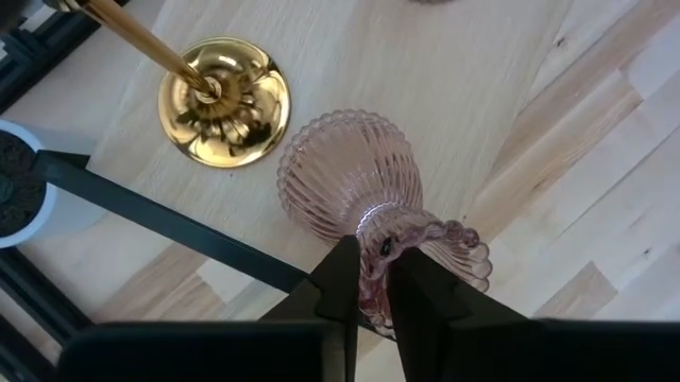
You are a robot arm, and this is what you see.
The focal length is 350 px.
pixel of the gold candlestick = (224, 102)
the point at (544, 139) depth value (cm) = 36.8
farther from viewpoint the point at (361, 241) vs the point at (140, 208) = point at (140, 208)
